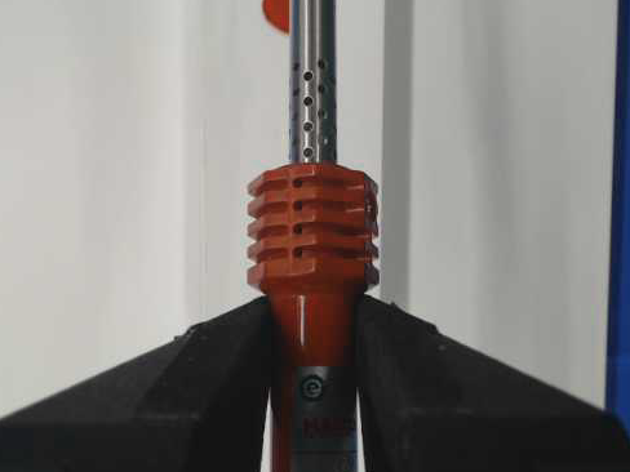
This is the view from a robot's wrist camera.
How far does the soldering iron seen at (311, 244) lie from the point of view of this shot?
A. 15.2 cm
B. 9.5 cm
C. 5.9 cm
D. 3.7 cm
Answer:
A
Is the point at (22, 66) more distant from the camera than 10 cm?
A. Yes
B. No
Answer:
A
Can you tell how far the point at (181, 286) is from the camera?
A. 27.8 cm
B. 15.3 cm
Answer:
A
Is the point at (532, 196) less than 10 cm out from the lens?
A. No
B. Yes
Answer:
A
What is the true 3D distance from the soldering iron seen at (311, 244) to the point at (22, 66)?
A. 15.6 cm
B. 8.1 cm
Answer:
A
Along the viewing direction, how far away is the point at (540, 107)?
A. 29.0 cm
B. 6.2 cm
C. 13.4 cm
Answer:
A
